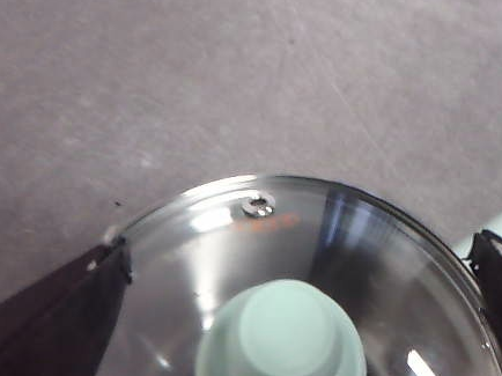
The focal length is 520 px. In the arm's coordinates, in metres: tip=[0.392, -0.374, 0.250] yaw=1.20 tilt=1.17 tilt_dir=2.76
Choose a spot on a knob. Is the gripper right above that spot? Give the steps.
Knob: at (280, 345)
Spot straight below the gripper: (304, 305)
Offset right in the picture ≈ -0.007 m
Offset up in the picture ≈ -0.010 m
Picture right, in the arm's axes = (cos(yaw), sin(yaw)) = (cos(1.20), sin(1.20)) = (0.362, 0.932)
Picture up, in the arm's axes = (-sin(yaw), cos(yaw)) = (-0.932, 0.362)
Move = offset right × picture right + offset up × picture up = -0.007 × (0.362, 0.932) + (-0.010) × (-0.932, 0.362) = (0.007, -0.010) m
Goal = tip + move = (0.392, -0.374) + (0.007, -0.010) = (0.399, -0.384) m
Length of the move = √(0.007² + (-0.010)²) = 0.012 m
Lined up (within 0.02 m)? 0.012 < 0.02, so yes
